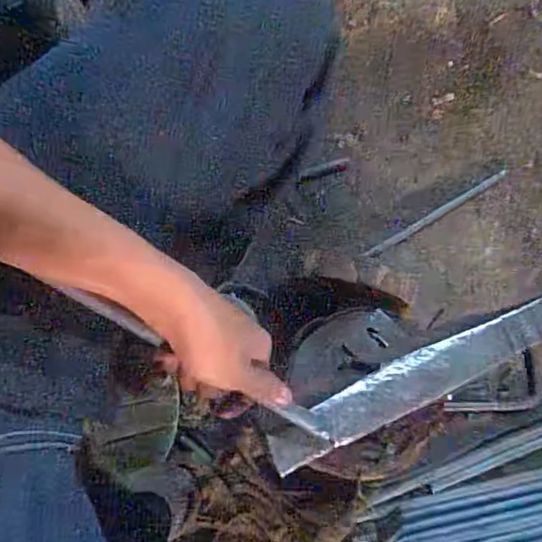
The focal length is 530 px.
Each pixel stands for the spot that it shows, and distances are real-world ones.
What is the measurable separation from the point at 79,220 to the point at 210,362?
132 mm

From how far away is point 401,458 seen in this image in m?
0.610

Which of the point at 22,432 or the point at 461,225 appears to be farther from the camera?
the point at 461,225

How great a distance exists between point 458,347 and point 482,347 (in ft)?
0.076

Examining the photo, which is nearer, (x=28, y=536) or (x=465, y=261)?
(x=28, y=536)

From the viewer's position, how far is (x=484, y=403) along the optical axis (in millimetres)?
799

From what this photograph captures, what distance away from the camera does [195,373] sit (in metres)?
0.373

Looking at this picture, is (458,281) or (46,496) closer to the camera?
(46,496)

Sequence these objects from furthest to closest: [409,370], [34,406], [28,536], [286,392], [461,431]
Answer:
[461,431], [409,370], [286,392], [34,406], [28,536]

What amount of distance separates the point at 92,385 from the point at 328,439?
19.3 centimetres

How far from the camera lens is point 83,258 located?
0.327 metres

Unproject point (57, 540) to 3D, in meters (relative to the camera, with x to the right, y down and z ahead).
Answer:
(-0.127, 0.160, 0.313)

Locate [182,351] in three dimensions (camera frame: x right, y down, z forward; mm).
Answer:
(-63, 57, 372)

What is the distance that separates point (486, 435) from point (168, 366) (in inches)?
23.23

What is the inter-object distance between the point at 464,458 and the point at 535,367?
181 mm

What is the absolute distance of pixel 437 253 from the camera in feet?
2.808

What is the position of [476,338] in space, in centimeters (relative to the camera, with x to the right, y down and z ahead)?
(18.8, 6.2, 48.1)

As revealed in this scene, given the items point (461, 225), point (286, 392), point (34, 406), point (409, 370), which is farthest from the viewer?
point (461, 225)

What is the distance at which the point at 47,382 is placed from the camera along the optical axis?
345mm

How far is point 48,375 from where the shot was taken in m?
0.347

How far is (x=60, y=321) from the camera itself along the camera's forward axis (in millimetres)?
355

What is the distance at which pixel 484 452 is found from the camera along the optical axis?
2.561ft

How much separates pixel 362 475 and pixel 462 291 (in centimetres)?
37.8
